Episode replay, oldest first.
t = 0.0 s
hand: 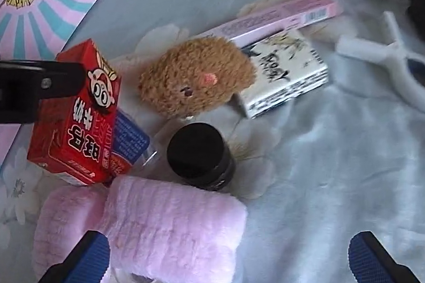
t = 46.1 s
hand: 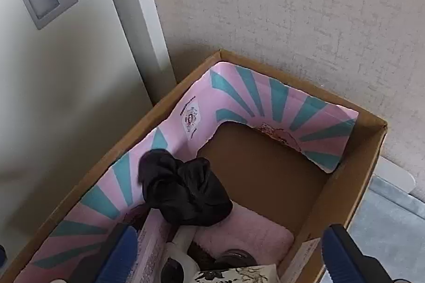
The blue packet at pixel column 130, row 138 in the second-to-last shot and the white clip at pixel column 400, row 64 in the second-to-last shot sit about 0.195 m from each other.
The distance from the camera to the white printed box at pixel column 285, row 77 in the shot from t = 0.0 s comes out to 0.178 m.
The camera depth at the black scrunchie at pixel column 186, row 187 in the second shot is 0.207 m.
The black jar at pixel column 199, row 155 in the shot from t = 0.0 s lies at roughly 0.161 m from the camera.
